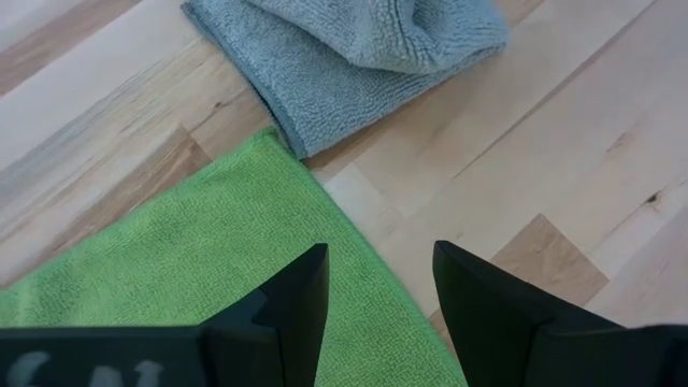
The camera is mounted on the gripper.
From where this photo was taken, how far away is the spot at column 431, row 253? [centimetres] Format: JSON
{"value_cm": 18.0}
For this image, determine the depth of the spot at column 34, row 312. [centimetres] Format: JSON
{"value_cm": 17.8}
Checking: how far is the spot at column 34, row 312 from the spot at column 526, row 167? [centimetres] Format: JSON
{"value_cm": 27.0}
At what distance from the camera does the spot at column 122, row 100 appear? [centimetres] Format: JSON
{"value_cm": 20.9}
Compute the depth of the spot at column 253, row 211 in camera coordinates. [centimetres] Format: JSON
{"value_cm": 18.6}
